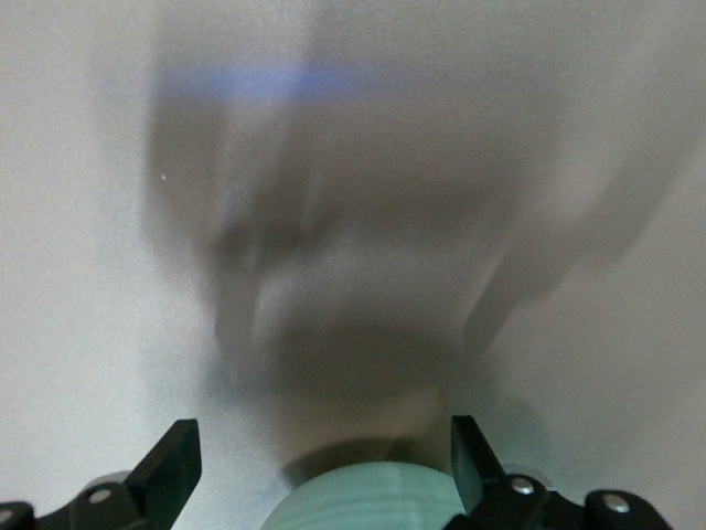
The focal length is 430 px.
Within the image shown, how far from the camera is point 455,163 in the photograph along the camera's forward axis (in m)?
0.13

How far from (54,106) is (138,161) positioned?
0.079ft

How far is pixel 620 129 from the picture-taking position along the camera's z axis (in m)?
0.12

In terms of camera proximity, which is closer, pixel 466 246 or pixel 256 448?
pixel 466 246

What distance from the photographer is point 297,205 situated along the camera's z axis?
13.3 cm

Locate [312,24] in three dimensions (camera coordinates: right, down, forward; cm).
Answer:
(-1.1, -6.1, 10.6)

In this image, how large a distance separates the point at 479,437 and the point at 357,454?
3.43 inches

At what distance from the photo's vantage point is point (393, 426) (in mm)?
191

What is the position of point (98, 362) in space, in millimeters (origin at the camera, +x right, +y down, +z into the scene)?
(-101, 38, 167)

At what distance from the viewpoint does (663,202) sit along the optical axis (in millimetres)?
135

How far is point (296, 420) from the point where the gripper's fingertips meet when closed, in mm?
29

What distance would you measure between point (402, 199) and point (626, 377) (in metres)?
0.13

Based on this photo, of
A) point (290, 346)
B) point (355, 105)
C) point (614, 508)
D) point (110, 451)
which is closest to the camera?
point (614, 508)

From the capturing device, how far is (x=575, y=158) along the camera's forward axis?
0.415 feet

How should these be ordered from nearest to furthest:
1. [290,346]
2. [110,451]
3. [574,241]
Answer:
1. [574,241]
2. [290,346]
3. [110,451]

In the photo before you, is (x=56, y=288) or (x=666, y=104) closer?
(x=666, y=104)

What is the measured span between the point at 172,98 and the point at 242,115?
0.02m

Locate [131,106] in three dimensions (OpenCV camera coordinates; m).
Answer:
(-0.061, -0.044, 0.116)

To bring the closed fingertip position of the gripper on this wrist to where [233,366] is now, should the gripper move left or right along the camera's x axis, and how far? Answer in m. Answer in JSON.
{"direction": "left", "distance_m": 0.038}

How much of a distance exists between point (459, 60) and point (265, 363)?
0.13m

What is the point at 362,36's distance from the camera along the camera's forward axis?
0.11 metres

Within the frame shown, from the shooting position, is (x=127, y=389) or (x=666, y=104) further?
(x=127, y=389)

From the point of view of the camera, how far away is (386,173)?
12.8cm

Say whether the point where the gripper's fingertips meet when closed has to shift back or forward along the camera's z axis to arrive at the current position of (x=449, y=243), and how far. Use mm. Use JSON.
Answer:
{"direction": "back", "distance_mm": 22}

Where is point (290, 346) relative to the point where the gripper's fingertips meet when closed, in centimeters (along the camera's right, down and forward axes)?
(-1.4, -2.9, 0.0)

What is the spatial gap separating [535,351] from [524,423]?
44 millimetres

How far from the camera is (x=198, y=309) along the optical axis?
0.505 ft
